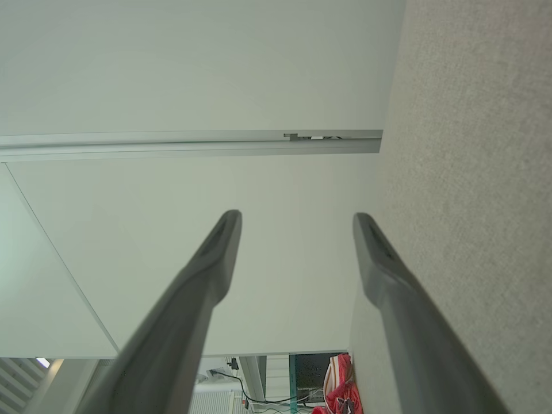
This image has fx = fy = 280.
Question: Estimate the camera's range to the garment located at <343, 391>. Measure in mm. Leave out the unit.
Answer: 538

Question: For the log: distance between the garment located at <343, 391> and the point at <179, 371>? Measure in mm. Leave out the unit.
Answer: 599

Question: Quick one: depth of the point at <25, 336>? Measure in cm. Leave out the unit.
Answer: 126.3

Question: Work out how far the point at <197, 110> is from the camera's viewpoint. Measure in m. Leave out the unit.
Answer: 0.664

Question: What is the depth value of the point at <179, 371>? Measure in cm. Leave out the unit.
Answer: 5.9

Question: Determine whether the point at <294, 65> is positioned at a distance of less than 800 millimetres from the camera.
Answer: Yes.

